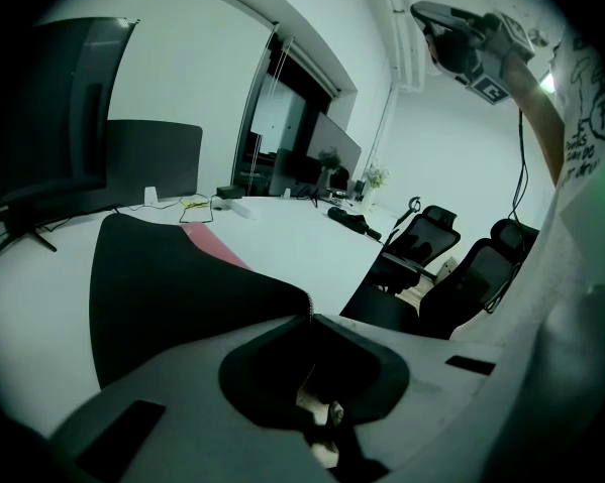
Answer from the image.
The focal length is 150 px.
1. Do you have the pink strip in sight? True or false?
true
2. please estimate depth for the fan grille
I can't answer that: there isn't a fan grille in the photo.
